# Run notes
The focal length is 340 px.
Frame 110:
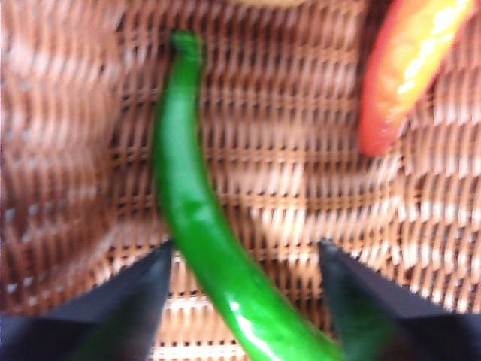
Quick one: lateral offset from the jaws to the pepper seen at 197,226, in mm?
18 mm to the left
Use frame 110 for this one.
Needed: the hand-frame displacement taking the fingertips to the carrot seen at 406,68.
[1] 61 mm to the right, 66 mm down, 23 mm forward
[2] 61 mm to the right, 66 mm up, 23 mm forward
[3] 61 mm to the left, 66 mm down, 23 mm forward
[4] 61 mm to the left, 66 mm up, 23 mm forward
2
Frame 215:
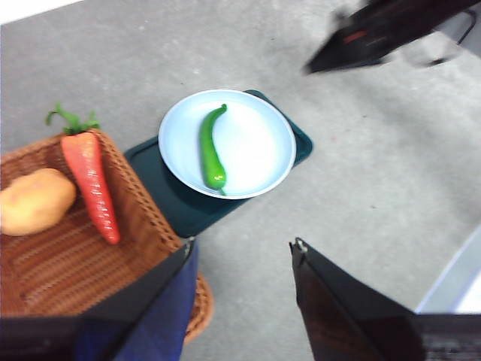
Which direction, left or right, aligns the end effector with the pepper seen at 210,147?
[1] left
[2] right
1
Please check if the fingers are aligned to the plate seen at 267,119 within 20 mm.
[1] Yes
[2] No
2
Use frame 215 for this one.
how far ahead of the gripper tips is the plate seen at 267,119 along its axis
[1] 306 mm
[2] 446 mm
2
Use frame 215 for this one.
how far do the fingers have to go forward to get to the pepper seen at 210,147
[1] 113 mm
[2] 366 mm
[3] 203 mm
2
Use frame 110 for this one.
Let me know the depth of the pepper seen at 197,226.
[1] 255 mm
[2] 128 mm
2
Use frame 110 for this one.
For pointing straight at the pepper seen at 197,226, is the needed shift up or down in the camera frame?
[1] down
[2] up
2
